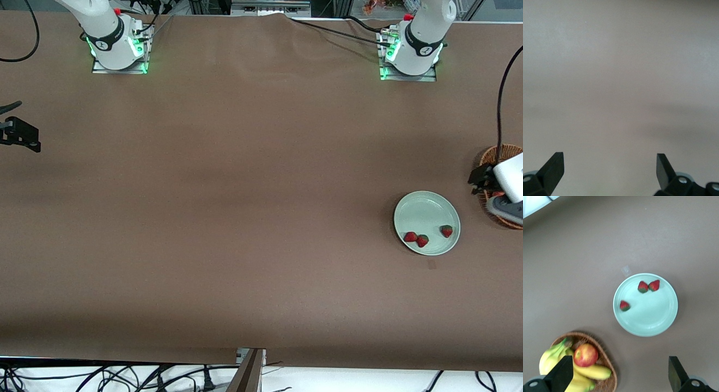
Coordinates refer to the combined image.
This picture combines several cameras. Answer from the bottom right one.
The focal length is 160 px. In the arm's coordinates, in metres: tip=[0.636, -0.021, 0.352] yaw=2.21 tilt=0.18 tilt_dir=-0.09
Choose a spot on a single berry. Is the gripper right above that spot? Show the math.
Single berry: pixel (625, 306)
Where the gripper would land: (641, 293)
Offset right in the image ≈ -0.050 m
Offset up in the image ≈ -0.037 m
Image right, in the arm's axes = (cos(yaw), sin(yaw)) = (cos(2.21), sin(2.21)) = (-0.597, 0.803)
Image up, in the arm's axes = (-sin(yaw), cos(yaw)) = (-0.803, -0.597)
Move = offset right * image right + offset up * image up = -0.050 * (-0.597, 0.803) + (-0.037) * (-0.803, -0.597) = (0.060, -0.018) m
Target = tip + move = (0.636, -0.021) + (0.060, -0.018) = (0.696, -0.039) m
Length of the move = sqrt(0.060^2 + (-0.018)^2) = 0.063 m
Lined up (within 0.02 m)? 0.063 >= 0.02, so no
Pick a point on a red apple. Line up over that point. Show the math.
Red apple: pixel (585, 355)
Where the gripper would land: (641, 293)
Offset right in the image ≈ -0.175 m
Offset up in the image ≈ -0.188 m
Image right, in the arm's axes = (cos(yaw), sin(yaw)) = (cos(2.21), sin(2.21)) = (-0.597, 0.803)
Image up, in the arm's axes = (-sin(yaw), cos(yaw)) = (-0.803, -0.597)
Move = offset right * image right + offset up * image up = -0.175 * (-0.597, 0.803) + (-0.188) * (-0.803, -0.597) = (0.255, -0.028) m
Target = tip + move = (0.636, -0.021) + (0.255, -0.028) = (0.891, -0.049) m
Length of the move = sqrt(0.255^2 + (-0.028)^2) = 0.257 m
Lined up before the move (within 0.02 m)? 0.257 >= 0.02, so no
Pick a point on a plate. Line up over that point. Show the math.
Plate: pixel (653, 313)
Where the gripper would land: (641, 293)
Offset right in the image ≈ 0.038 m
Offset up in the image ≈ -0.067 m
Image right, in the arm's axes = (cos(yaw), sin(yaw)) = (cos(2.21), sin(2.21)) = (-0.597, 0.803)
Image up, in the arm's axes = (-sin(yaw), cos(yaw)) = (-0.803, -0.597)
Move = offset right * image right + offset up * image up = 0.038 * (-0.597, 0.803) + (-0.067) * (-0.803, -0.597) = (0.031, 0.071) m
Target = tip + move = (0.636, -0.021) + (0.031, 0.071) = (0.667, 0.050) m
Length of the move = sqrt(0.031^2 + 0.071^2) = 0.077 m
Lined up before the move (within 0.02 m)? 0.077 >= 0.02, so no
